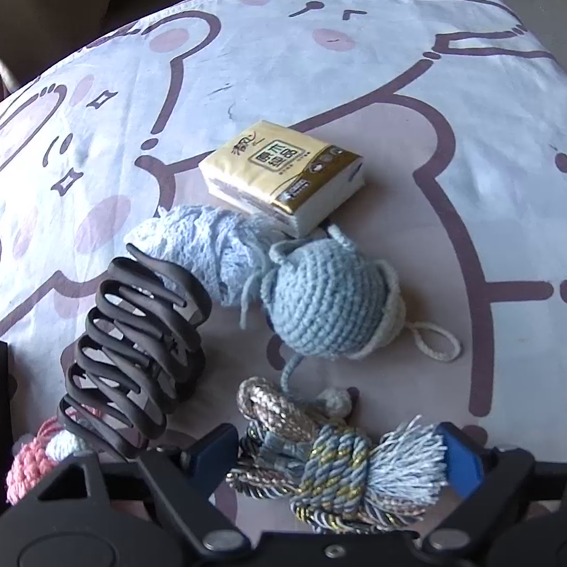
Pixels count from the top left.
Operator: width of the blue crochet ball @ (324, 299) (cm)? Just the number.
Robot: 5.0
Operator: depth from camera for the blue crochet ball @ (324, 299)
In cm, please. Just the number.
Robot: 14.1
